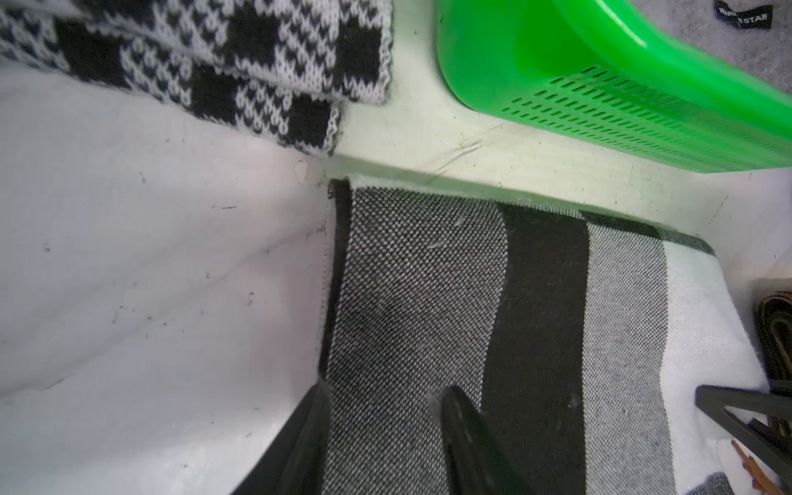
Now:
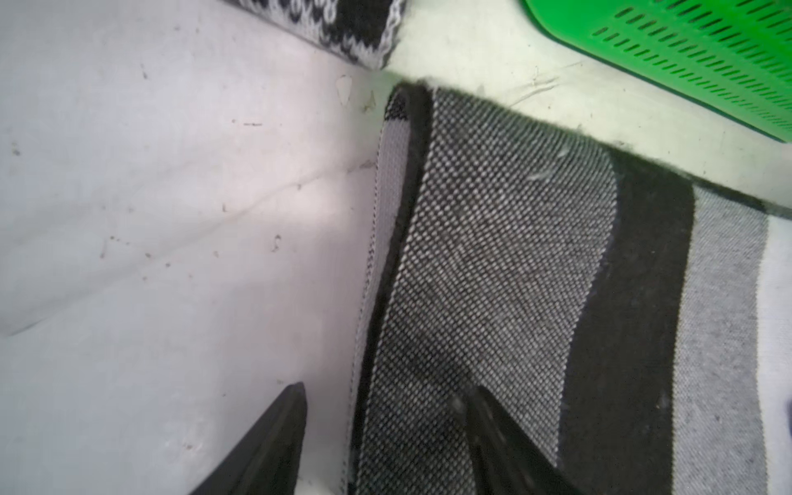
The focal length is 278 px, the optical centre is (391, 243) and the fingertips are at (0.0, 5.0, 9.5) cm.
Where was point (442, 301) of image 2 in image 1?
[374, 340]
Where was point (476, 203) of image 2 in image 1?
[388, 270]
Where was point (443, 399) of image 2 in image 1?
[382, 416]
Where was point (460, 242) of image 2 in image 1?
[380, 297]
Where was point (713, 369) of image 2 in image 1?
[618, 371]
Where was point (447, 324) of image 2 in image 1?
[381, 356]
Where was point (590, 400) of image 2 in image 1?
[506, 406]
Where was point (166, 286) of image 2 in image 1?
[163, 340]
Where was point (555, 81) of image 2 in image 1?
[478, 144]
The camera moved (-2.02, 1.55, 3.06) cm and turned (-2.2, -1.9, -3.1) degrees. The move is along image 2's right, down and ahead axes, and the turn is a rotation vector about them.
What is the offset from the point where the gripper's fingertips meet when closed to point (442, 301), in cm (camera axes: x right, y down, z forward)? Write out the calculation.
Match in image 1: (374, 340)
Lens distortion: small
Without the rotation = (374, 340) rotated by (2.2, 1.9, 3.1) degrees = (379, 327)
Disparity in x = 379 - 442 = -63 px
Pixels from centre = 379 - 391 = -12 px
Depth = (focal length × move right - pixels from centre × move ahead) / disparity = (278 × (-2.02) - (-12) × 3.06) / (-63) = (-561.56 - (-36.72)) / (-63) = -524.84 / (-63) = 8.3 cm
Right of the camera = (x - centre x) × depth / focal length = (442 - 391) × 8.3 / 278 = 1.5 cm
Down from the camera = (y - centre y) × depth / focal length = (301 - 243) × 8.3 / 278 = 1.7 cm
Offset = (right, down, depth) - fingertips = (1.5, 1.7, 8.3) - (0.0, 5.0, 9.5) = (1.5, -3.3, -1.2) cm
Between the fingers? no
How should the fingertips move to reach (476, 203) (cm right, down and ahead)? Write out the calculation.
Match in image 1: (388, 270)
Lens distortion: small
Without the rotation = (388, 270) rotated by (2.2, 1.9, 3.1) degrees = (396, 259)
Disparity in x = 396 - 476 = -80 px
Pixels from centre = 396 - 391 = 5 px
Depth = (focal length × move right - pixels from centre × move ahead) / disparity = (278 × (-2.02) - 5 × 3.06) / (-80) = (-561.56 - 15.3) / (-80) = -576.86 / (-80) = 7.2 cm
Right of the camera = (x - centre x) × depth / focal length = (476 - 391) × 7.2 / 278 = 2.2 cm
Down from the camera = (y - centre y) × depth / focal length = (203 - 243) × 7.2 / 278 = -1.0 cm
Offset = (right, down, depth) - fingertips = (2.2, -1.0, 7.2) - (0.0, 5.0, 9.5) = (2.2, -6.0, -2.3) cm
Between the fingers? no
